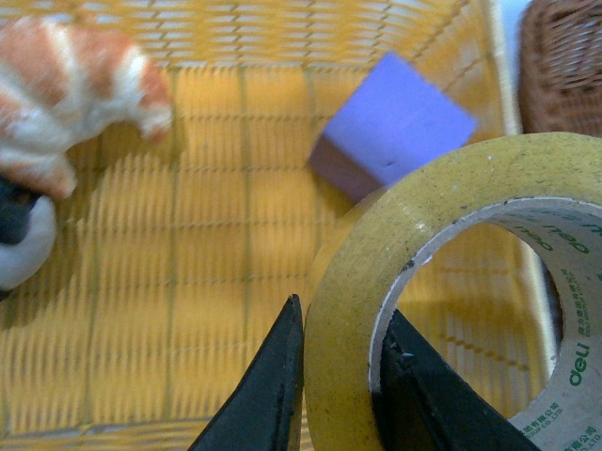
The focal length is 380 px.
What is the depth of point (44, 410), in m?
0.202
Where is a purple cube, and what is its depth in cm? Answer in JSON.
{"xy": [395, 122], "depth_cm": 18.1}
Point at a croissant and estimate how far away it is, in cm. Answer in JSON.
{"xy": [66, 93], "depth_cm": 18.4}
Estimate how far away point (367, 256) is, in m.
0.082
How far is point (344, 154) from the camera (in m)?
0.181
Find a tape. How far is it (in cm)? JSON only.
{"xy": [441, 187], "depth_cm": 8.2}
